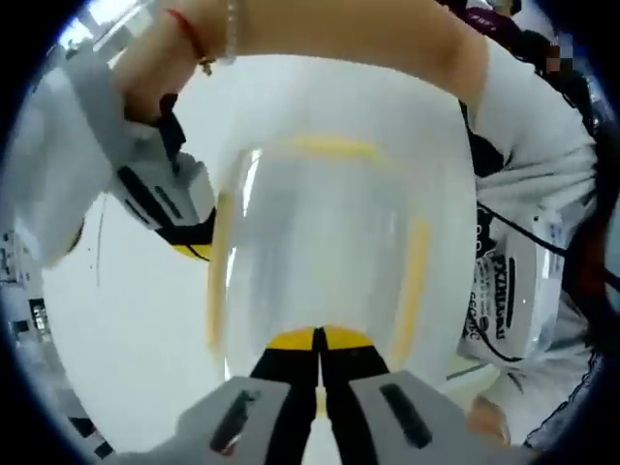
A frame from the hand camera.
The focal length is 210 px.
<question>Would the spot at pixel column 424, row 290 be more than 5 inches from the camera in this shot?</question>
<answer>yes</answer>
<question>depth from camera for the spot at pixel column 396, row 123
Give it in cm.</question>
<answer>Roughly 21.2 centimetres from the viewpoint.</answer>
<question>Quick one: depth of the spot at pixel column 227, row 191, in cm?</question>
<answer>Approximately 20.3 centimetres.</answer>
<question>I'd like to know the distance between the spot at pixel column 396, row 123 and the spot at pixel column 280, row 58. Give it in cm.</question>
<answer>Straight line: 19.5 centimetres.</answer>
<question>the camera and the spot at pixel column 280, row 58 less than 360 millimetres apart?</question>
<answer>yes</answer>
